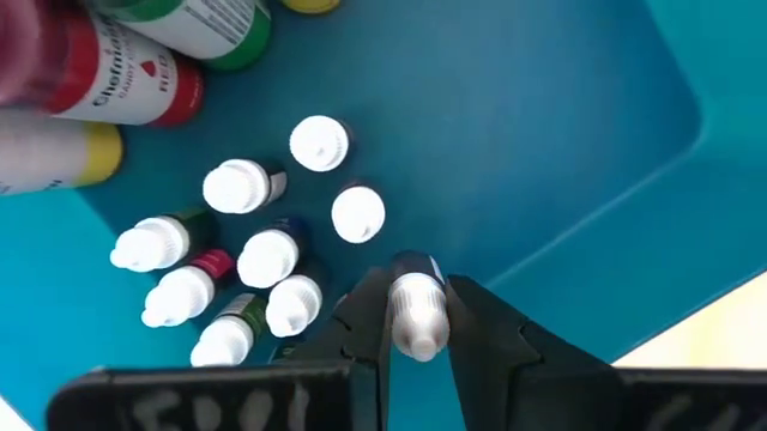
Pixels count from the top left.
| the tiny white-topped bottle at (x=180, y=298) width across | 0.02 m |
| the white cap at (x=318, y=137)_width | 0.02 m |
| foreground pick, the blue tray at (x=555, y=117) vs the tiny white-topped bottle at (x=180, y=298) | the tiny white-topped bottle |
